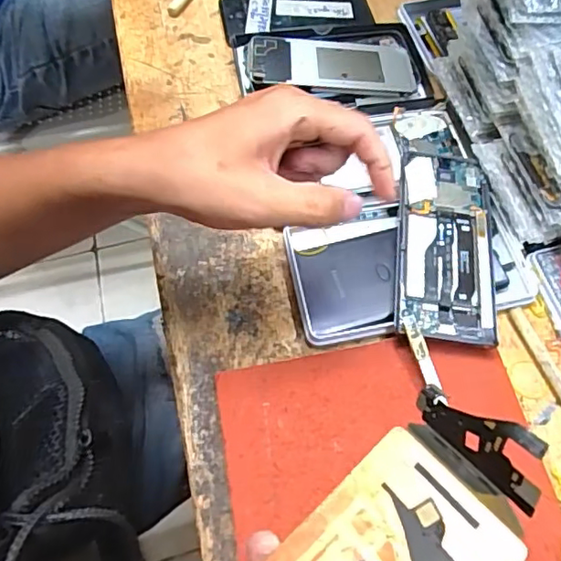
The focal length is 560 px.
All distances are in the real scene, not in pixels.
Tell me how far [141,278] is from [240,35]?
2.442ft

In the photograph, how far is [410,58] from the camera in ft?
1.747

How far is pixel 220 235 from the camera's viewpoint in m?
0.455

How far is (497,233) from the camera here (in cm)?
46.1

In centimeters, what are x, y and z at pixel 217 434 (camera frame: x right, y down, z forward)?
(-4.0, 9.8, 39.6)

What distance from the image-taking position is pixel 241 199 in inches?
10.83

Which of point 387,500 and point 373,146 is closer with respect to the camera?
point 387,500

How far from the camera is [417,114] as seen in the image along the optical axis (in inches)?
19.33

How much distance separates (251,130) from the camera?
0.908ft

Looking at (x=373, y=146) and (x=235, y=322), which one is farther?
(x=235, y=322)

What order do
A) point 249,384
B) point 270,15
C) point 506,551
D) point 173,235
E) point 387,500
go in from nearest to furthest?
1. point 506,551
2. point 387,500
3. point 249,384
4. point 173,235
5. point 270,15

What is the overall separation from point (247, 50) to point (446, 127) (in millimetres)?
204

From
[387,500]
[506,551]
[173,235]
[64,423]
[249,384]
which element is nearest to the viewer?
[506,551]

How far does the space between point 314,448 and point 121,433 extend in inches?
5.09

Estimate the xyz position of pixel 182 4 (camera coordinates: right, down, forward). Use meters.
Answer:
(-0.102, -0.286, 0.552)

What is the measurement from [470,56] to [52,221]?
357 mm

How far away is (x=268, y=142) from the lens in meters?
0.280

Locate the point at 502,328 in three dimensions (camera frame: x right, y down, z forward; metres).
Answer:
(0.168, 0.034, 0.429)

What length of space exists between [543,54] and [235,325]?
11.62 inches

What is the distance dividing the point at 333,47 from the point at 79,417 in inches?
15.33

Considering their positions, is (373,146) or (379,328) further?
(379,328)

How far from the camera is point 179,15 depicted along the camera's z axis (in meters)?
0.545

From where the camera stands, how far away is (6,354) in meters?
0.424
